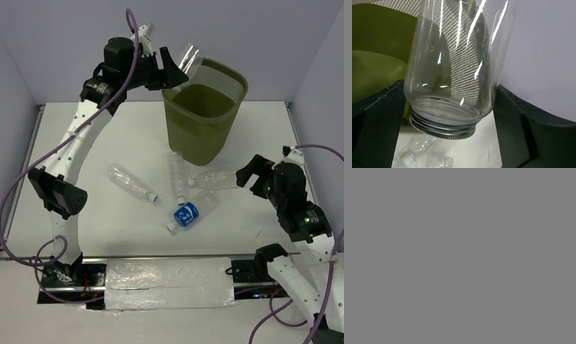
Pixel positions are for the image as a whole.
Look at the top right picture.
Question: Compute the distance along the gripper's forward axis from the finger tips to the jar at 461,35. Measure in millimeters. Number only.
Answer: 27

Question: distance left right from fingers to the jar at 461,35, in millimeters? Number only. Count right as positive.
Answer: 10

